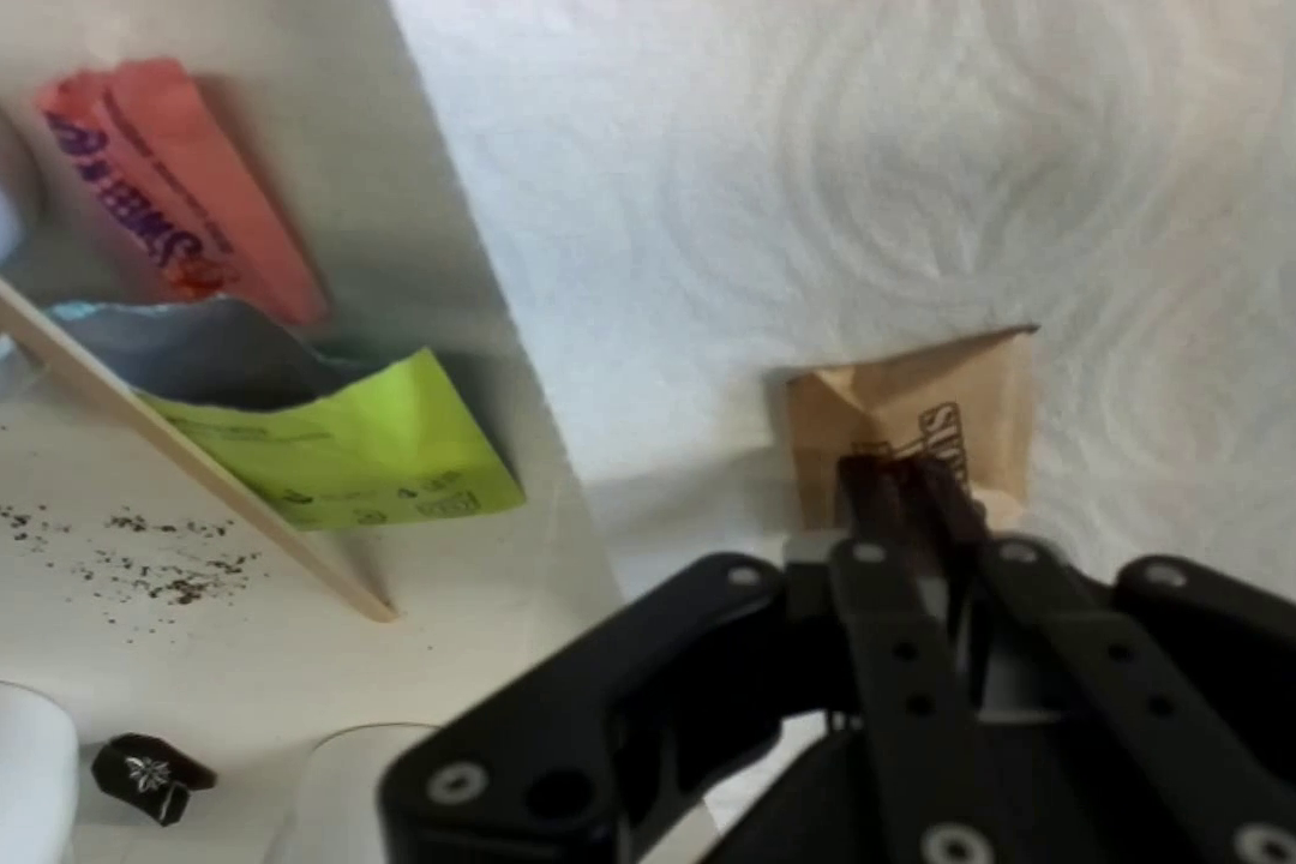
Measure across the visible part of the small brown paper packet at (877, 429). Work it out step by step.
Physical span ≈ 4.8 cm
Opposite edges: (776, 431), (1032, 428)
Apparent span = √((1032 − 776)² + (431 − 428)²) = 256 px
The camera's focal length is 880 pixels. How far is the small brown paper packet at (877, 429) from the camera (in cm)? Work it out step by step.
Distance = focal length × physical span ÷ apparent span = 880 × 4.8 ÷ 256 = 16.5 cm
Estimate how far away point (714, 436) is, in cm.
16.1
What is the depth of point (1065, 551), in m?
0.19
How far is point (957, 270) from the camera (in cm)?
14.7
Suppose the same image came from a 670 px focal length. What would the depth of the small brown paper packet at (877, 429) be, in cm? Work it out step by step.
Distance = focal length × physical span ÷ apparent span = 670 × 4.8 ÷ 256 = 12.6 cm
